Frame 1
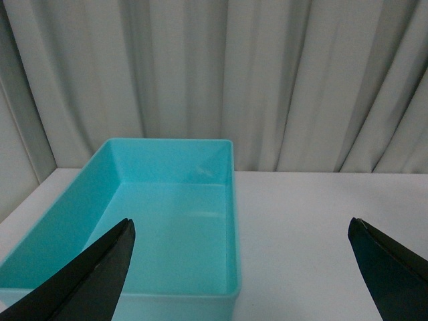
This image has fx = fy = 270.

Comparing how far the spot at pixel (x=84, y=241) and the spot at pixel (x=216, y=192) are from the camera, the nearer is the spot at pixel (x=84, y=241).
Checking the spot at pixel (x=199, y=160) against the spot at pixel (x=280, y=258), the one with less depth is the spot at pixel (x=280, y=258).
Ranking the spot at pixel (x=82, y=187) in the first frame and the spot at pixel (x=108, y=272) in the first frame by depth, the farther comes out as the spot at pixel (x=82, y=187) in the first frame.
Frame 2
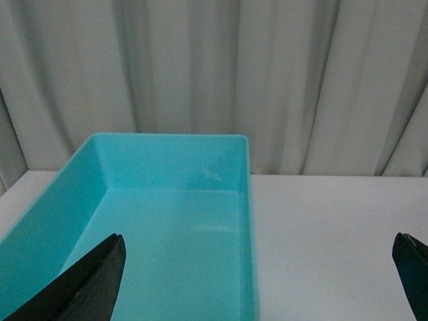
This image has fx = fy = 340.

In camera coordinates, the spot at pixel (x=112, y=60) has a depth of 487 mm.
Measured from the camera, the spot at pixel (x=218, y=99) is 533 mm away.
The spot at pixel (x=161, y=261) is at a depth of 424 mm.
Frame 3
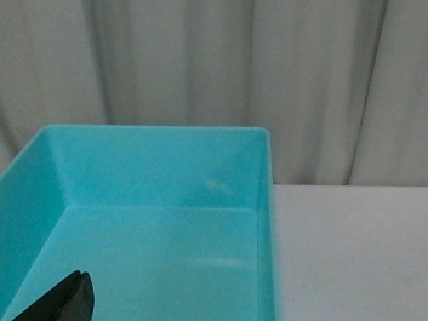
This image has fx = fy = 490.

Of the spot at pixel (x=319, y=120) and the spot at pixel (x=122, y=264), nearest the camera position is the spot at pixel (x=122, y=264).
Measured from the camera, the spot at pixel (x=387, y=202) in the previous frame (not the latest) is 543 mm away.
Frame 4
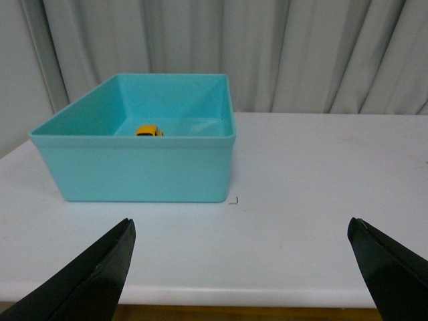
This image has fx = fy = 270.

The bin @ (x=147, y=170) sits 339 mm from the camera.
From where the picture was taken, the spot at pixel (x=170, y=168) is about 338 mm away.
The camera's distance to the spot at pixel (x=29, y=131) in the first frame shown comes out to 518 mm.
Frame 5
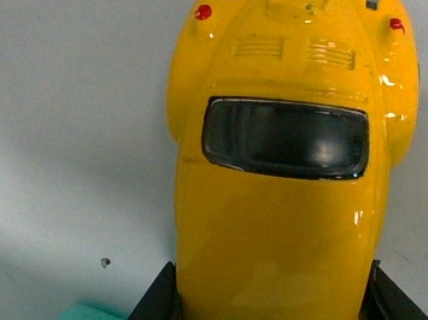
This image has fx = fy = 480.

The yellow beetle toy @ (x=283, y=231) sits 76 mm from the camera.
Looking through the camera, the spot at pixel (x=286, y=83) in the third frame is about 527 mm away.
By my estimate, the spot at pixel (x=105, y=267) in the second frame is 86 mm from the camera.
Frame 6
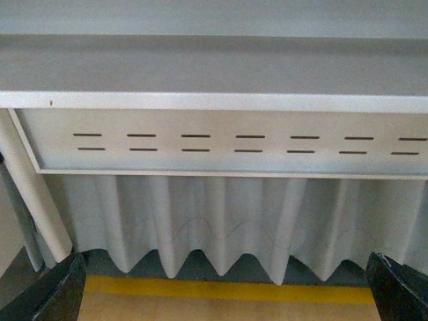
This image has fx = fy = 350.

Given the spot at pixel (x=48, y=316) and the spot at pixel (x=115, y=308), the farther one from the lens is the spot at pixel (x=115, y=308).
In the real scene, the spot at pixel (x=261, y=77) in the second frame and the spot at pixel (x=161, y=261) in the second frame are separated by 297 mm, point to point.
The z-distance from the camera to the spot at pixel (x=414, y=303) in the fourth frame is 71 mm.
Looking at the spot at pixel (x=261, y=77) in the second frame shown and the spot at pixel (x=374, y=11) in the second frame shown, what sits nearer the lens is the spot at pixel (x=374, y=11) in the second frame shown.
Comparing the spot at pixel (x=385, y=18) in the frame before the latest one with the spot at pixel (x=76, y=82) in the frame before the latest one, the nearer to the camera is the spot at pixel (x=385, y=18) in the frame before the latest one.
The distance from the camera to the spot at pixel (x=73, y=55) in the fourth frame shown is 584 mm.
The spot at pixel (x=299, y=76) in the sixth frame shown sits 418 mm from the camera.
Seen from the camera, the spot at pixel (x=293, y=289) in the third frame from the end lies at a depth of 264 mm.
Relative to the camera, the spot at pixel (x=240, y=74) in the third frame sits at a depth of 533 mm.
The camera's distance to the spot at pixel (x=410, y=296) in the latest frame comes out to 82 mm.
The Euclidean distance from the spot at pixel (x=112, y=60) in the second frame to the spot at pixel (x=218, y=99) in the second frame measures 168 mm.
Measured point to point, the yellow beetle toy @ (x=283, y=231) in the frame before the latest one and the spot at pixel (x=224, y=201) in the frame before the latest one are 10 mm apart.
